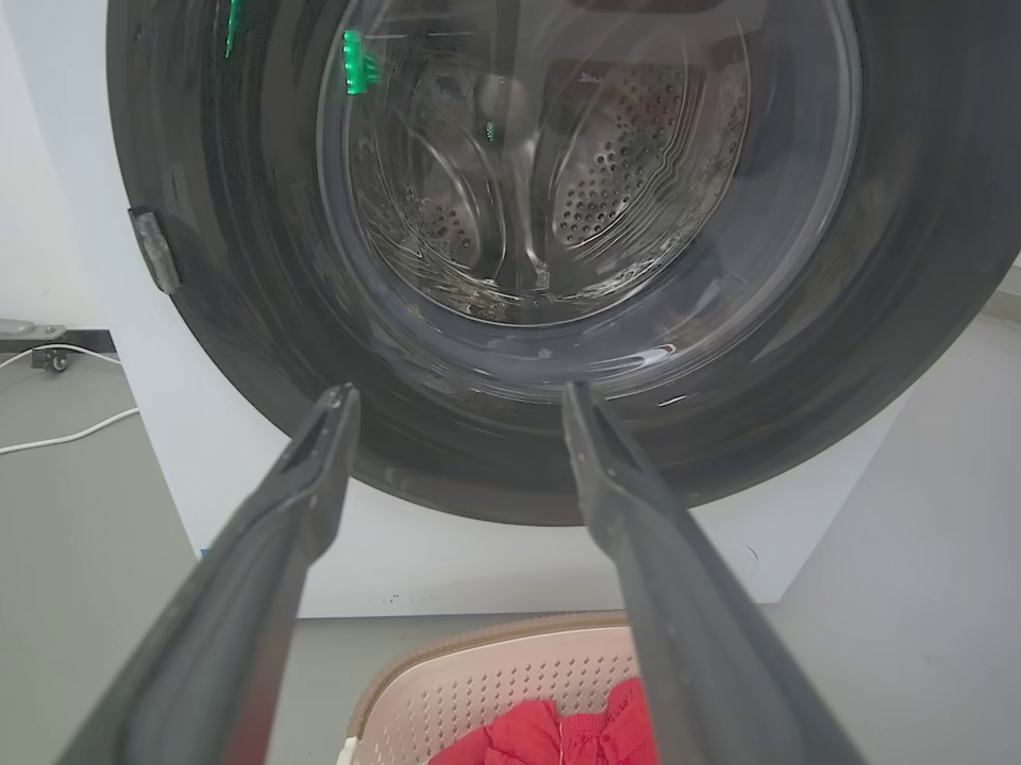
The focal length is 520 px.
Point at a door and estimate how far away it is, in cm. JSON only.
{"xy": [243, 265], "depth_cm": 30.2}
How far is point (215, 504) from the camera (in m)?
0.448
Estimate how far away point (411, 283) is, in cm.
37.5
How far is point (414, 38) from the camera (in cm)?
29.3
